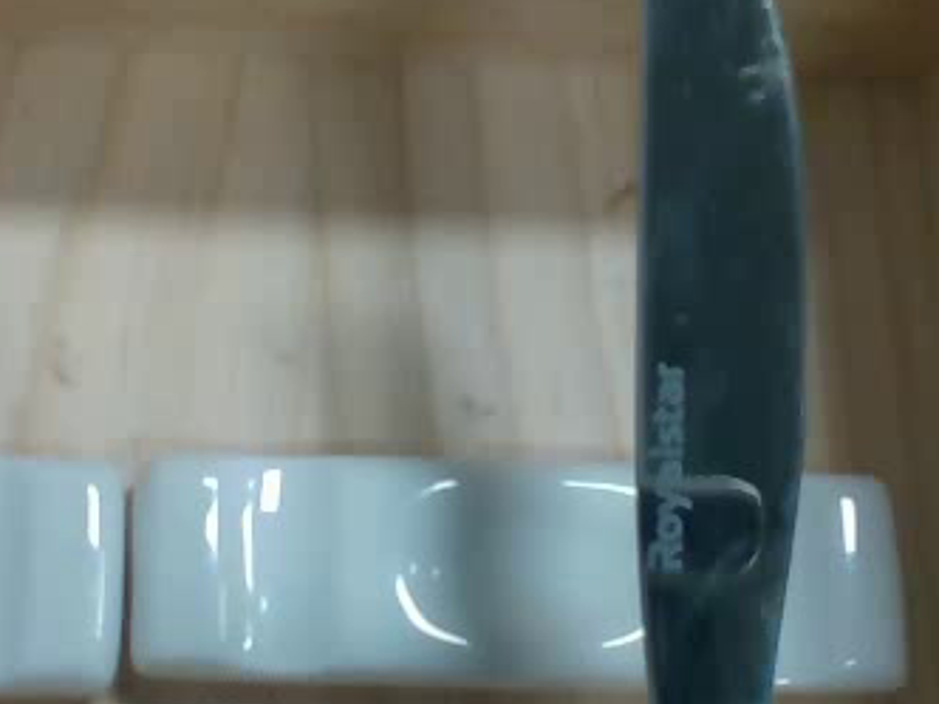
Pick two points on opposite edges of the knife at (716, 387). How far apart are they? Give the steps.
Actual size ≈ 1.7 cm
Edge pixels: (637, 387), (804, 387)
Size in the image = 804 - 637 = 167 px
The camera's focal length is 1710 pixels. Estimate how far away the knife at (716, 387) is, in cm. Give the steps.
Depth = focal length · actual size / size in the image = 1710 · 1.7 / 167 = 17.4 cm
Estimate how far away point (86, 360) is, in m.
0.257
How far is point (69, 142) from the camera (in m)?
0.265
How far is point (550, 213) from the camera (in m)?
0.278
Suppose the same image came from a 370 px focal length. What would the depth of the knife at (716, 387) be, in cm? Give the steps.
Depth = focal length · actual size / size in the image = 370 · 1.7 / 167 = 3.8 cm
